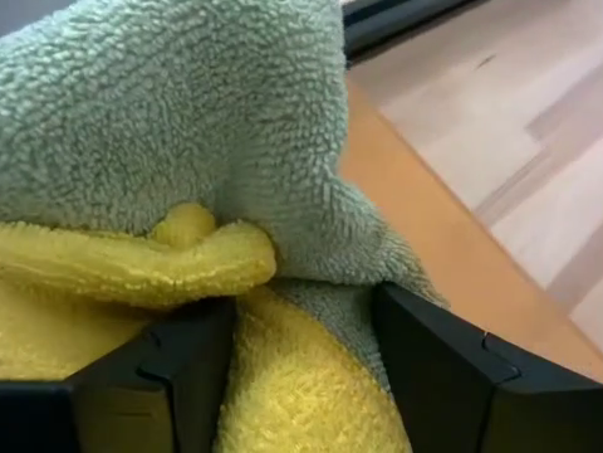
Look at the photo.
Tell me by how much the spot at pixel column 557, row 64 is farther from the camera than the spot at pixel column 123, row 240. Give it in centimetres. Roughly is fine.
13

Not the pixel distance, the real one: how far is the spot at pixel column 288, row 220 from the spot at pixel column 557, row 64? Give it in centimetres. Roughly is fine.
20

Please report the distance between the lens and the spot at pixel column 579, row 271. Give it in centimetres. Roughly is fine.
17

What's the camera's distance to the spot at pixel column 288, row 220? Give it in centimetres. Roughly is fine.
9

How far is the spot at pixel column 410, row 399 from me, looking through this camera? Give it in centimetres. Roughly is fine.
9

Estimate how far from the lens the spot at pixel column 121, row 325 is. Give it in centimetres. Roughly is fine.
8

